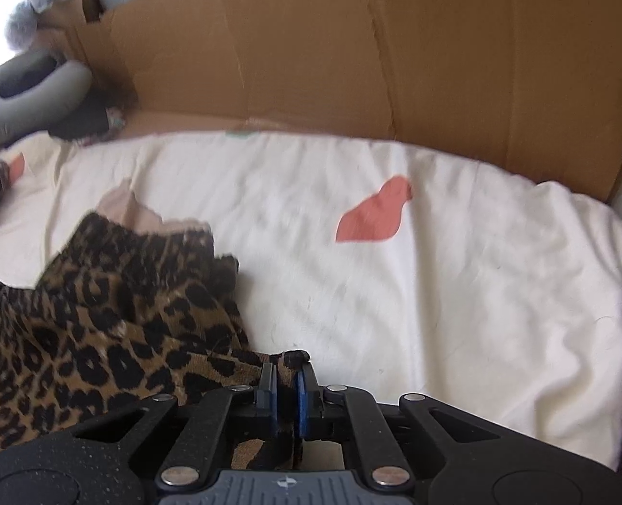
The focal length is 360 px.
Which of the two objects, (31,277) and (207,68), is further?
(207,68)

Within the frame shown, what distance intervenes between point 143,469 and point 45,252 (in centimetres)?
37.4

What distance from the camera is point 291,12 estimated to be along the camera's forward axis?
318 mm

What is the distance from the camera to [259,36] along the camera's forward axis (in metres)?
0.36

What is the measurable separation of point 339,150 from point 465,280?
182mm

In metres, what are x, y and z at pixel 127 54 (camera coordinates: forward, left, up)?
(0.515, 0.317, 0.365)

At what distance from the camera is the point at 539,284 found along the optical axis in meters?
0.20

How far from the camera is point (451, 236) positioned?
24.3 cm

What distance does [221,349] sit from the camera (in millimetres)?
190

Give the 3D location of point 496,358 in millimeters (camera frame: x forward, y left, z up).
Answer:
(180, -106, -58)

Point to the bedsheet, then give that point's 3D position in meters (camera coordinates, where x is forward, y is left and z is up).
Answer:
(437,298), at (0.212, -0.078, -0.027)

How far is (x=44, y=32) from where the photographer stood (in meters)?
0.50

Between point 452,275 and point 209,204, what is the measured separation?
0.22 meters

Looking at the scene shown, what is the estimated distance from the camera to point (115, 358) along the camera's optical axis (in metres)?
0.18

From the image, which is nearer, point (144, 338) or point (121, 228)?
point (144, 338)

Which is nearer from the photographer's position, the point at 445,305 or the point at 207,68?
the point at 445,305

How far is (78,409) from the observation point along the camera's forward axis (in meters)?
0.17

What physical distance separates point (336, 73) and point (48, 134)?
1.559 feet
